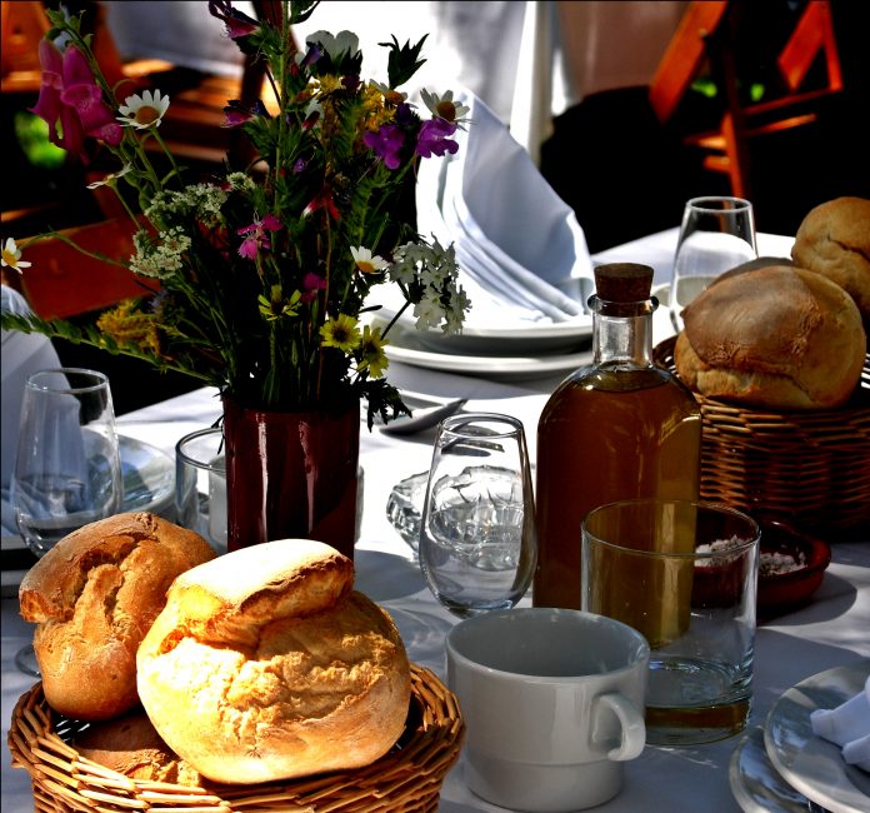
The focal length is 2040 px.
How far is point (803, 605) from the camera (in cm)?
125.6
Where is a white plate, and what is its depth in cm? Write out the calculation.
Location: (479, 363)
Edges: (386, 348), (589, 363)
Apparent size = sqrt((589 - 386)**2 + (363 - 348)**2) = 204 px
True size ~ 16.3 cm
Distance = focal length * true size / apparent size = 2040 * 16.3 / 204 = 163.0 cm
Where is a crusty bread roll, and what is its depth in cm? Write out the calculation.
Location: (275, 667)
Edges: (140, 654), (408, 679)
Apparent size = sqrt((408 - 140)**2 + (679 - 654)**2) = 269 px
True size ~ 12.3 cm
Distance = focal length * true size / apparent size = 2040 * 12.3 / 269 = 93.3 cm
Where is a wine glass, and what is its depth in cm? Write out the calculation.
Location: (63, 463)
Edges: (33, 673), (78, 368)
Apparent size = sqrt((78 - 33)**2 + (673 - 368)**2) = 308 px
True size ~ 18.5 cm
Distance = focal length * true size / apparent size = 2040 * 18.5 / 308 = 122.5 cm
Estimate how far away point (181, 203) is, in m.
1.073
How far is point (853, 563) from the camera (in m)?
1.323
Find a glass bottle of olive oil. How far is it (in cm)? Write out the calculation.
Location: (610, 430)
Edges: (560, 605), (650, 268)
Apparent size = sqrt((650 - 560)**2 + (605 - 268)**2) = 349 px
True size ~ 19.6 cm
Distance = focal length * true size / apparent size = 2040 * 19.6 / 349 = 114.6 cm
